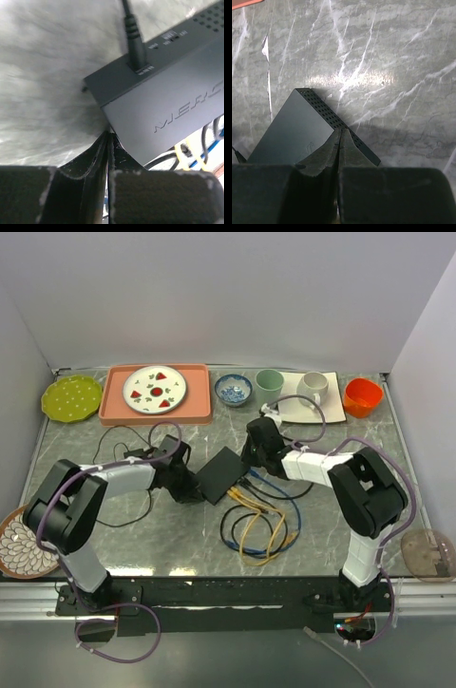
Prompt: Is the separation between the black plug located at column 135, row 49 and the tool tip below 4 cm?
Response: no

